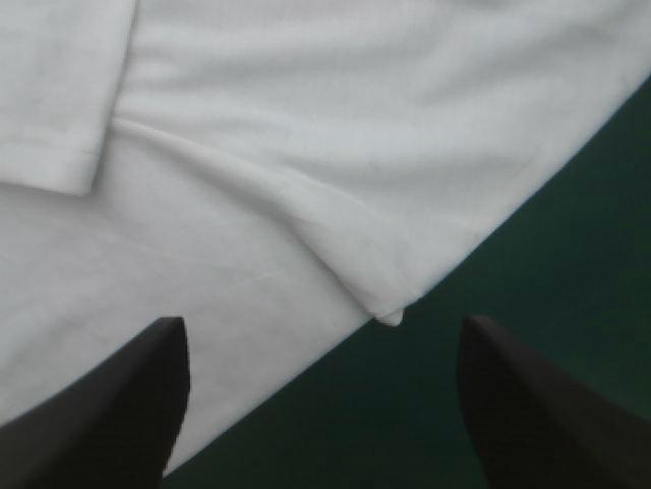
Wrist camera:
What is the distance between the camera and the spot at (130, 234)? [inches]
7.7 in
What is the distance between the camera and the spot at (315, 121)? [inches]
7.6 in
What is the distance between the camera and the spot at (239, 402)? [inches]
8.1 in
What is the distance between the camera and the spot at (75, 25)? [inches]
7.0 in
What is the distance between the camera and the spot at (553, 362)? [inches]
8.5 in
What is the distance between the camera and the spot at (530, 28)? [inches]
7.4 in
